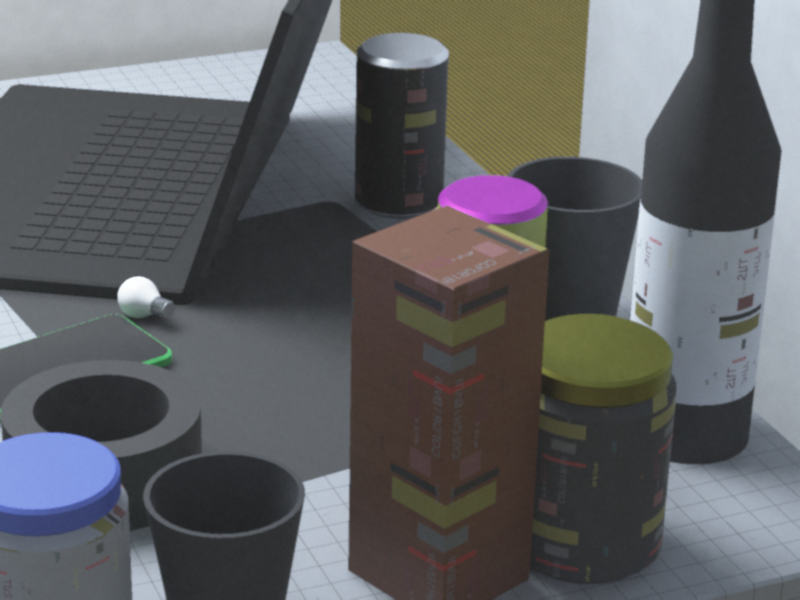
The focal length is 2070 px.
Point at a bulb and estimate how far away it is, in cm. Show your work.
Location: (143, 299)
Endpoints: (118, 296), (163, 298)
Span in pixels = √((163 - 118)² + (298 - 296)²) = 45 px
Real span ≈ 2.9 cm
Depth = focal length · real span / span in pixels = 2070 · 2.9 / 45 = 133.4 cm
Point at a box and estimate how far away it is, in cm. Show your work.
Location: (444, 406)
Endpoints: (350, 401), (539, 404)
Span in pixels = √((539 - 350)² + (404 - 401)²) = 189 px
Real span ≈ 9.6 cm
Depth = focal length · real span / span in pixels = 2070 · 9.6 / 189 = 105.1 cm
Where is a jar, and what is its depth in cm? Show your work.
Location: (602, 448)
Endpoints: (596, 583), (613, 316)
Span in pixels = √((613 - 596)² + (583 - 316)²) = 268 px
Real span ≈ 14.2 cm
Depth = focal length · real span / span in pixels = 2070 · 14.2 / 268 = 109.7 cm
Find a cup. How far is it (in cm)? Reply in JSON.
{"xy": [585, 235], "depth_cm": 128.7}
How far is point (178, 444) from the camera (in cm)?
113.4
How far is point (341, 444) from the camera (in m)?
1.223
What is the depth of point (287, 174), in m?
1.578
